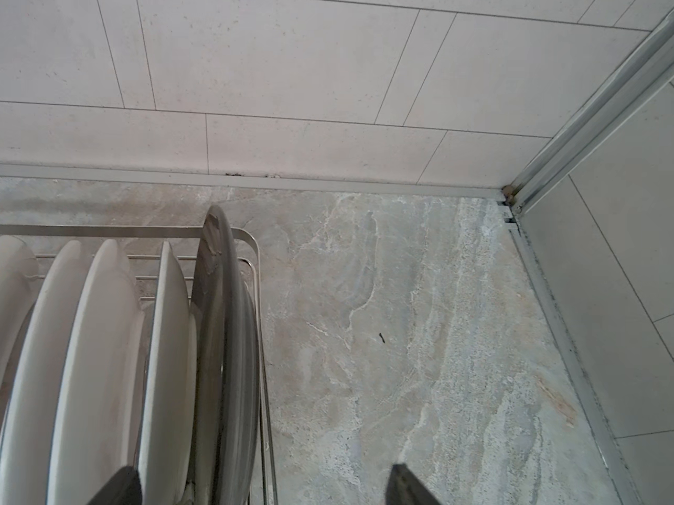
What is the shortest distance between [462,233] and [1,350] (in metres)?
0.504

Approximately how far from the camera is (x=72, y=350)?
4.84 inches

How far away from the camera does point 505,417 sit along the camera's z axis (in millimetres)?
401

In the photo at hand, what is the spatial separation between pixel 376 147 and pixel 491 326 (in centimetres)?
25.4

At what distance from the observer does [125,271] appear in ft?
0.610

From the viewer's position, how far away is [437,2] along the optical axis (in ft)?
1.278

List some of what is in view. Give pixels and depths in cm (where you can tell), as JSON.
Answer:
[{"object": "back wall", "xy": [259, 83], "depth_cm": 41.1}, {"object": "dark-rimmed plate", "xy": [222, 353]}]

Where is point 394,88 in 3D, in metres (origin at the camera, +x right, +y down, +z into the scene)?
(0.059, -0.175, 0.453)

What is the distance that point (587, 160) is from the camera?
544mm

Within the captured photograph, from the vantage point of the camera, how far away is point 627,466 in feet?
1.516

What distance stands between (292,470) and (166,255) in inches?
9.27

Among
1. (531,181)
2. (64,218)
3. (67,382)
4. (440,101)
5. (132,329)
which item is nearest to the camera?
(67,382)

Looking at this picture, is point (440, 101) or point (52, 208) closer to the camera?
point (52, 208)

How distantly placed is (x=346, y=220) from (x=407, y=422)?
23.7 centimetres

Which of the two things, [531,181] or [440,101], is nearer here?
[440,101]

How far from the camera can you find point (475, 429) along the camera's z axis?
384 millimetres

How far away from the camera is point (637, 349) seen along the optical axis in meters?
0.470

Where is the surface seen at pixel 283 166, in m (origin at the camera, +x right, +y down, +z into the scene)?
(-0.081, -0.112, 0.510)
